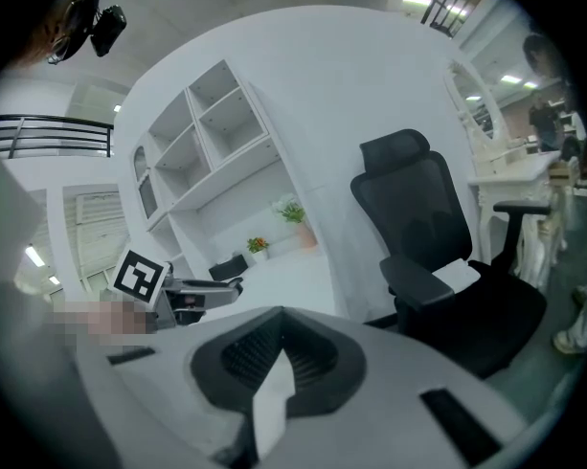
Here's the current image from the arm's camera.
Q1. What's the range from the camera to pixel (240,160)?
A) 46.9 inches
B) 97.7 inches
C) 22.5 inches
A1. C

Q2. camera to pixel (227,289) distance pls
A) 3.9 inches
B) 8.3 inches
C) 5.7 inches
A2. B

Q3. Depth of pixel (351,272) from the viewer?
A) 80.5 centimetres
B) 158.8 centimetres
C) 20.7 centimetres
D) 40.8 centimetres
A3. A

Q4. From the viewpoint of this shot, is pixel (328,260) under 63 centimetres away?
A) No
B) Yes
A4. B

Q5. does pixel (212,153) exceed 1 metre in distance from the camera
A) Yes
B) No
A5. B

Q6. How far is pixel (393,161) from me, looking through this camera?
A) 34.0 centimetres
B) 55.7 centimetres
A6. B

